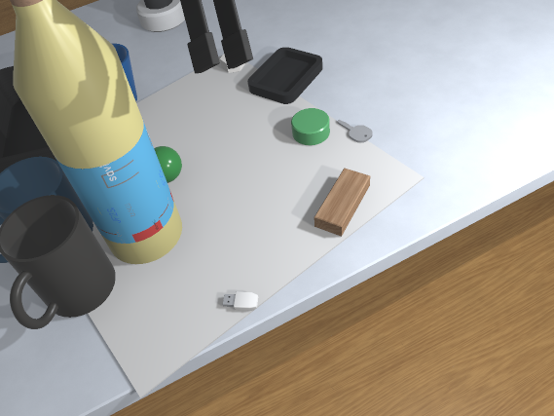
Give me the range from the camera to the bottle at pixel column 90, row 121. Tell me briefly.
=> About 41.3 cm from the camera.
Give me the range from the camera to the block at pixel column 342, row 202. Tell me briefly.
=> About 57.3 cm from the camera.
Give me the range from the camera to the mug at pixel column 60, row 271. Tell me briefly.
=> About 47.6 cm from the camera.
